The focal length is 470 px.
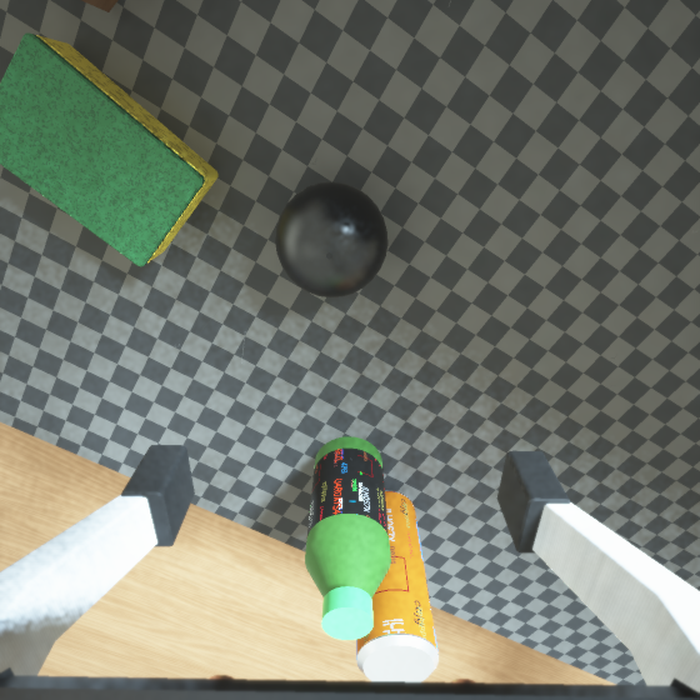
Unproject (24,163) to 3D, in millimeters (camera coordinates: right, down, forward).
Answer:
(-179, -103, 256)

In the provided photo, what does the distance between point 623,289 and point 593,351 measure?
0.050 m

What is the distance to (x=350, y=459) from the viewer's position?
356 mm

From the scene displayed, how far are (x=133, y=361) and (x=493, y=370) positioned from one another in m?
0.273

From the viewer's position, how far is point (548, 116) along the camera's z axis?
27.8 cm

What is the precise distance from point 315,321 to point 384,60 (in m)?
0.167

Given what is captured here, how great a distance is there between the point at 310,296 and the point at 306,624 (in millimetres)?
1493

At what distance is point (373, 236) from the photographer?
0.255 m

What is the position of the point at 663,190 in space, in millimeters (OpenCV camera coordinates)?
(199, -101, 297)

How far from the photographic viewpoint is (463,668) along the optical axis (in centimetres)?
160.2

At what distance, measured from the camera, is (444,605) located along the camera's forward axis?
475mm

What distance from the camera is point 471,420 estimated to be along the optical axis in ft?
1.230

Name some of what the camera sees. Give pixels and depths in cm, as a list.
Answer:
- sponge (96, 150): 25.3 cm
- can (400, 606): 30.6 cm
- ball (331, 239): 24.5 cm
- bottle (348, 534): 29.3 cm

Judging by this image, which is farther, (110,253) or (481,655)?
(481,655)

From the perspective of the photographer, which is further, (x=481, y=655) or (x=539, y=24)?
(x=481, y=655)

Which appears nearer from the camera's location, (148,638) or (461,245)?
(461,245)

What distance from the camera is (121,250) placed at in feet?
0.910

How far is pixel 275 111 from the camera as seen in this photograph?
27.7cm
